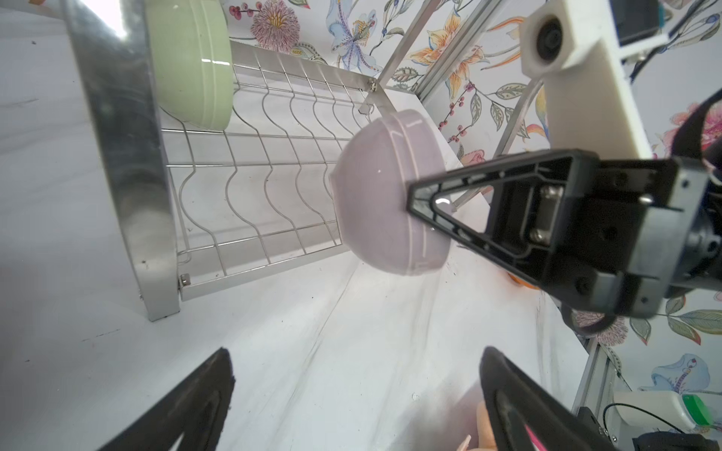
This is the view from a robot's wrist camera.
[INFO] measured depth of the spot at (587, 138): 134 mm
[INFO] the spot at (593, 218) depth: 118 mm
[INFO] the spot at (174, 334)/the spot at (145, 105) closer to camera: the spot at (145, 105)
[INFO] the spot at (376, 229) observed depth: 159 mm
